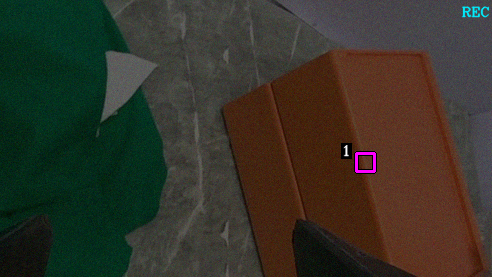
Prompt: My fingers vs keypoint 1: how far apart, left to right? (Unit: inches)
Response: right by 5.7

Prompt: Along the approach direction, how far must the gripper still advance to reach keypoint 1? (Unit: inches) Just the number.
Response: 5.6

